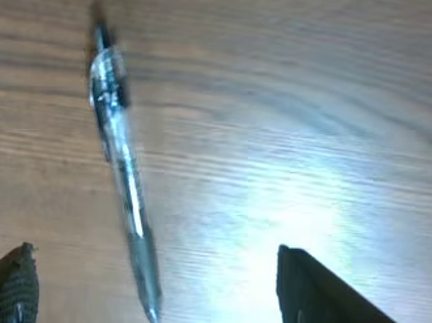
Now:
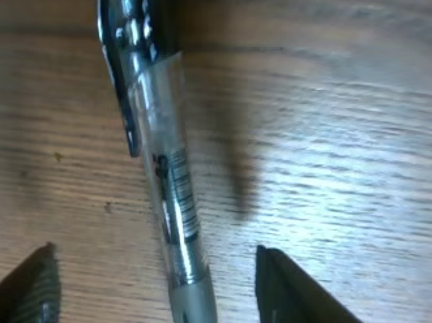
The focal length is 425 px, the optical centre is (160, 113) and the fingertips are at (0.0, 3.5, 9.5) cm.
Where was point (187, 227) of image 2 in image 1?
[138, 202]
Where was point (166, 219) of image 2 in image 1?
[124, 195]
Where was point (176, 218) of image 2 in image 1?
[131, 196]
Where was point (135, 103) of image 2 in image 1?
[108, 132]
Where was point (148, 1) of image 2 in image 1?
[116, 84]
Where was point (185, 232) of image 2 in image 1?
[138, 205]
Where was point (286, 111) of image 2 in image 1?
[188, 138]
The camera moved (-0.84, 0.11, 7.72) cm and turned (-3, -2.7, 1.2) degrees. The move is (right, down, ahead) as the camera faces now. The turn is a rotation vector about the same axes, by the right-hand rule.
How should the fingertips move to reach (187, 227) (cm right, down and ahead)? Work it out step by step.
Match in image 1: (138, 202)
Lens distortion: small
Without the rotation = (138, 202) rotated by (3, 2.7, -1.2) degrees = (160, 179)
Parallax in y = 179 − 227 = -48 px
Pixels from centre = 179 − 113 = 66 px
Depth = (focal length × move down − pixels from centre × move ahead) ÷ parallax = (425 × 0.11 − 66 × 7.72) ÷ (-48) = (46.75 − 509.52) ÷ (-48) = -462.77 ÷ (-48) = 9.6 cm
Right of the camera = (x − centre x) × depth ÷ focal length = (187 − 160) × 9.6 ÷ 425 = 0.6 cm
Down from the camera = (y − centre y) × depth ÷ focal length = (227 − 113) × 9.6 ÷ 425 = 2.6 cm
From the fingertips = (right, down, depth) − fingertips = (0.6, 2.6, 9.6) − (0.0, 3.5, 9.5) = (0.6, -0.9, 0.1) cm
Would the fingertips close on that exact spot? maybe
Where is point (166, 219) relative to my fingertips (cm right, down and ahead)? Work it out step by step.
Match in image 1: (124, 195)
Lens distortion: small
Without the rotation = (124, 195) rotated by (3, 2.7, -1.2) degrees = (146, 172)
Parallax in y = 172 − 219 = -47 px
Pixels from centre = 172 − 113 = 59 px
Depth = (focal length × move down − pixels from centre × move ahead) ÷ parallax = (425 × 0.11 − 59 × 7.72) ÷ (-47) = (46.75 − 455.48) ÷ (-47) = -408.73 ÷ (-47) = 8.7 cm
Right of the camera = (x − centre x) × depth ÷ focal length = (166 − 160) × 8.7 ÷ 425 = 0.1 cm
Down from the camera = (y − centre y) × depth ÷ focal length = (219 − 113) × 8.7 ÷ 425 = 2.2 cm
From the fingertips = (right, down, depth) − fingertips = (0.1, 2.2, 8.7) − (0.0, 3.5, 9.5) = (0.1, -1.3, -0.8) cm
Would the fingertips close on that exact spot? maybe
